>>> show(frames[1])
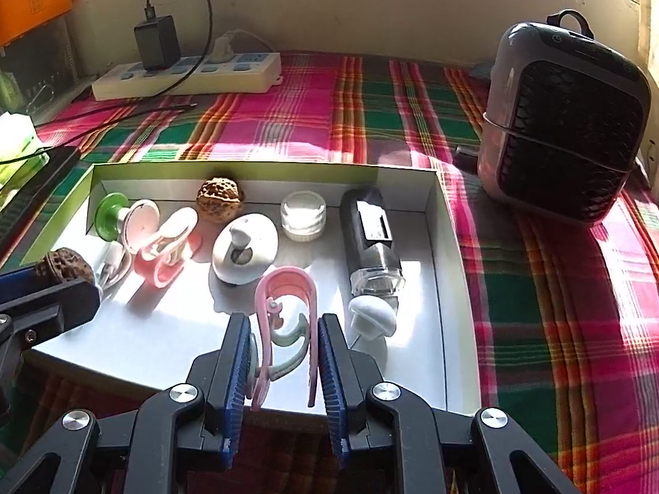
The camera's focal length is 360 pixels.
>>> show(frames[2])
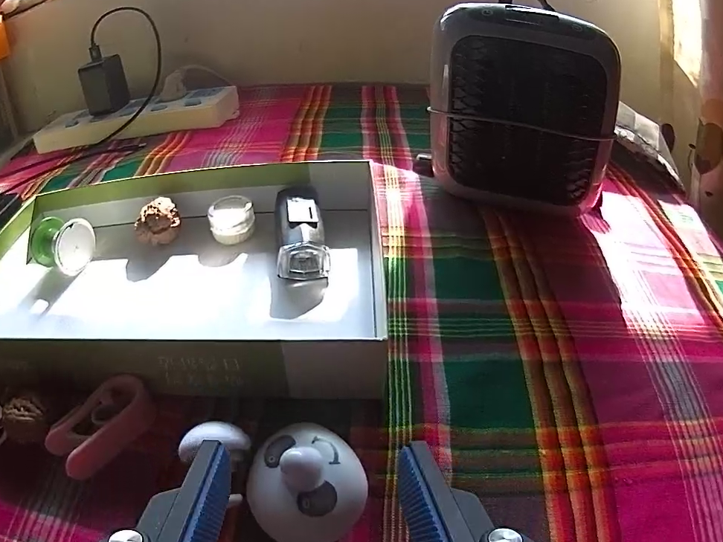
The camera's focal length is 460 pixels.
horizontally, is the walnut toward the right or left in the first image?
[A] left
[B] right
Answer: [A]
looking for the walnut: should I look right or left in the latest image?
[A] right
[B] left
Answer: [B]
